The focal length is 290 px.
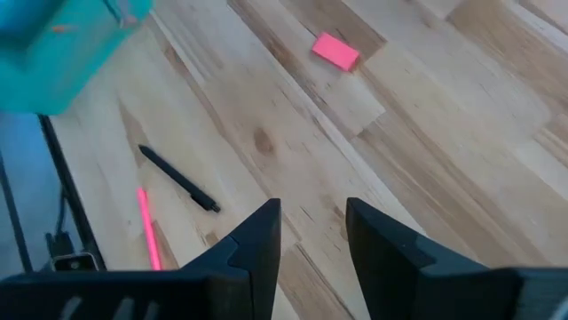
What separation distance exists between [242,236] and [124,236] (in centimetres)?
33.2

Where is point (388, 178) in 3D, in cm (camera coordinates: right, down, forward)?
(8.4, 1.5, 24.6)

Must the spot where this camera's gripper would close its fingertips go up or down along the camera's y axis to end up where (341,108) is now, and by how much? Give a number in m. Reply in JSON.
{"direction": "up", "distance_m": 0.068}

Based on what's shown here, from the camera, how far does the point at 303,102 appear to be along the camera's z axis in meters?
0.287

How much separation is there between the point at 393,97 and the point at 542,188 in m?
0.129

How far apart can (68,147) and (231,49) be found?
280 mm

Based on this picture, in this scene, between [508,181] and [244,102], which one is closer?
[508,181]

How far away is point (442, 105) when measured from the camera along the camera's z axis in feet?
0.790

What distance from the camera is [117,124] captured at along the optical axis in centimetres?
37.7

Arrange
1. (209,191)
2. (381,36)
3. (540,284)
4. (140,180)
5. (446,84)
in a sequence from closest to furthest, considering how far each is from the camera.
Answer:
(540,284) → (446,84) → (381,36) → (209,191) → (140,180)

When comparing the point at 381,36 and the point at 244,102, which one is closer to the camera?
the point at 381,36

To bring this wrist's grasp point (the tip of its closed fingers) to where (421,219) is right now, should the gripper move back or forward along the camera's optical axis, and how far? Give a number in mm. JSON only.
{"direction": "forward", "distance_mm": 123}

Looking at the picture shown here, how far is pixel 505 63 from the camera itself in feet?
0.753

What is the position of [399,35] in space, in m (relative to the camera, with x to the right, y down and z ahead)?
(0.101, -0.116, 0.264)

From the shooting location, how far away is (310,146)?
0.906 feet

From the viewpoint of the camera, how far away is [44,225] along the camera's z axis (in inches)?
64.82

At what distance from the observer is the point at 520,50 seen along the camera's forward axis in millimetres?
227

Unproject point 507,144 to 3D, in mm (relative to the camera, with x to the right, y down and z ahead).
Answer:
(167, -13, 220)

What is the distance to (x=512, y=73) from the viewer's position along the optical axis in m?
0.226

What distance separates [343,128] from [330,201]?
0.068 m

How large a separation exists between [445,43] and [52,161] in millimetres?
515

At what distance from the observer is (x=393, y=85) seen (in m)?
0.258

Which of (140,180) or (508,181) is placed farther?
(140,180)

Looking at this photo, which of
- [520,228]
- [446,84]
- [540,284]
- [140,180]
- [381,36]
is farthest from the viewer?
[140,180]

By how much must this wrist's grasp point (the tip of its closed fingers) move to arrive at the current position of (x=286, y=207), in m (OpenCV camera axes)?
(-0.014, 0.026, 0.165)

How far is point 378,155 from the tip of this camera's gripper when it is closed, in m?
0.160

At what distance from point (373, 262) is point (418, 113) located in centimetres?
20.0
